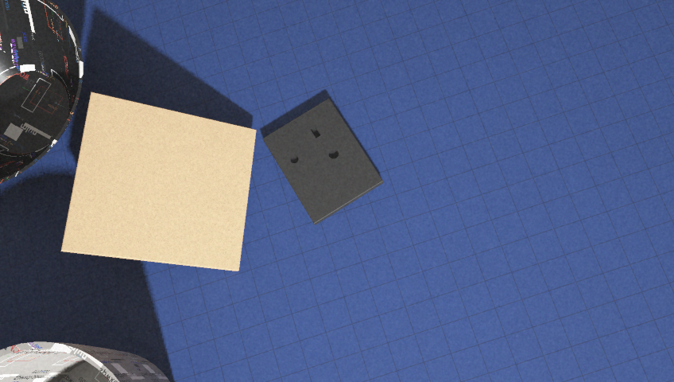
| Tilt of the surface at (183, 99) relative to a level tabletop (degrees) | 0 |
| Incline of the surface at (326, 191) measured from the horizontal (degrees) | 0 |
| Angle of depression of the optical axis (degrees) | 77 |
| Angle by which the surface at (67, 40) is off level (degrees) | 55 |
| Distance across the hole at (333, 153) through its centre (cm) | 1 |
